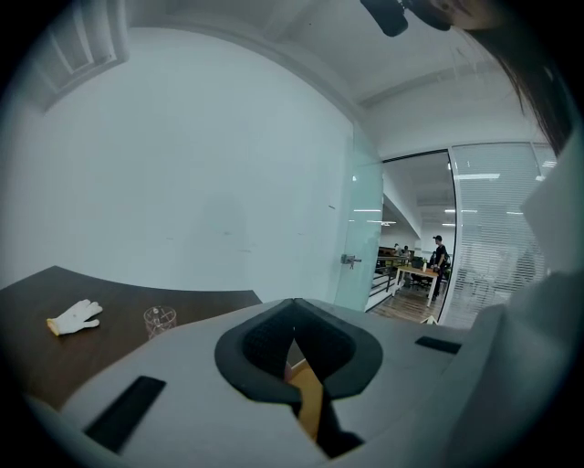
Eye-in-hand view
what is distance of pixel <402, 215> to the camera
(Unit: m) 3.579 m.
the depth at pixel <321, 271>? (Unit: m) 1.182 m.
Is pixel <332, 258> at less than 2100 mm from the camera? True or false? True.
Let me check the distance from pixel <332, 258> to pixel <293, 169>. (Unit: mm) 847 mm.
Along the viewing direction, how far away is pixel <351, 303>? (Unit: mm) 1374 mm.
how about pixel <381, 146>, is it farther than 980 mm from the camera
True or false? True.
